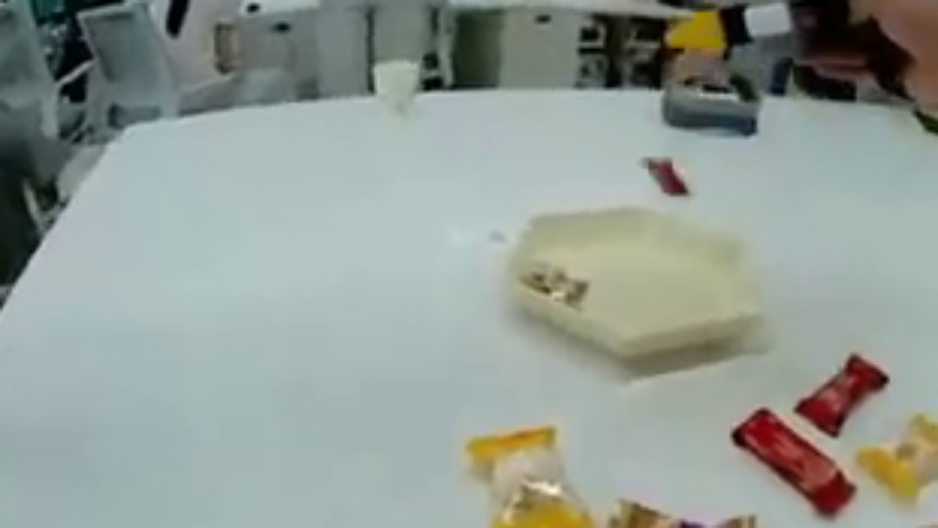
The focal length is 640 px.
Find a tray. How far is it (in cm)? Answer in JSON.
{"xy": [668, 285], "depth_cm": 54.1}
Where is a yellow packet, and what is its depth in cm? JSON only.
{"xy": [535, 505], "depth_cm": 31.7}
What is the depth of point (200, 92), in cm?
188.5
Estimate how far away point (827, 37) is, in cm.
36.6
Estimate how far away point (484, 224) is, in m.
0.625
